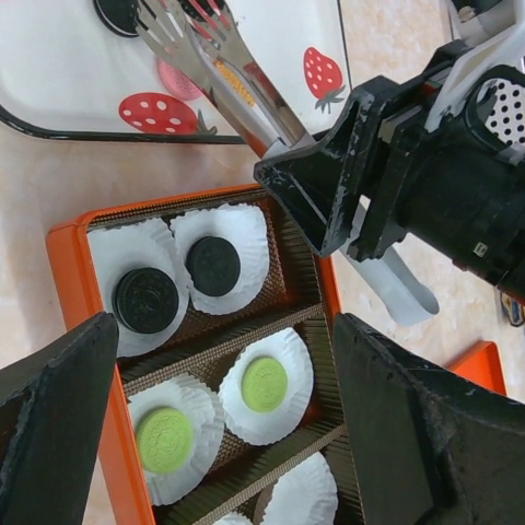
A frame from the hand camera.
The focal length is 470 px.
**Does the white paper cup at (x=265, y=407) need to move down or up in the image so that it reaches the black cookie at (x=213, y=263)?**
up

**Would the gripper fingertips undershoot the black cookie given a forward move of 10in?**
No

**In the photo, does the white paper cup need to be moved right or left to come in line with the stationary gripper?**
left

